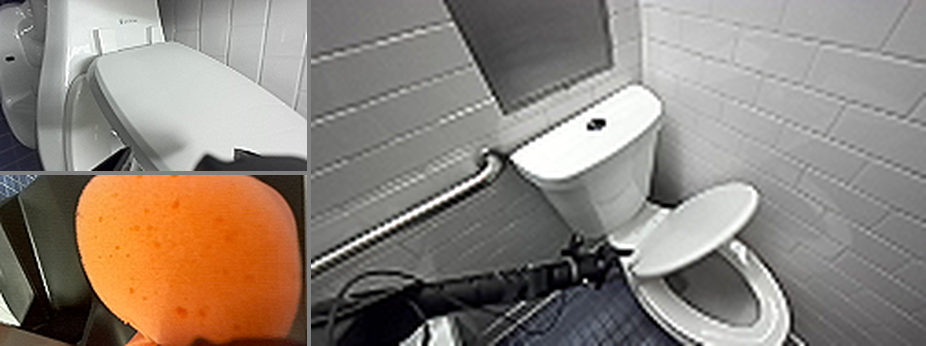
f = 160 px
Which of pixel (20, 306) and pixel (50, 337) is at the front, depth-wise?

The nearer one is pixel (50, 337).

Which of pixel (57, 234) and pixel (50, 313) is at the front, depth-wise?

The nearer one is pixel (57, 234).

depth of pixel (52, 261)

Close to 297 mm.

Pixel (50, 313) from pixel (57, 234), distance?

Around 189 mm.

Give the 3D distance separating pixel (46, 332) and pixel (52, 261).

Best guess: 133 mm.

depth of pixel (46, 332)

The depth is 294 mm.

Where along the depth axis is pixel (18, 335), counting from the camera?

Roughly 284 mm.

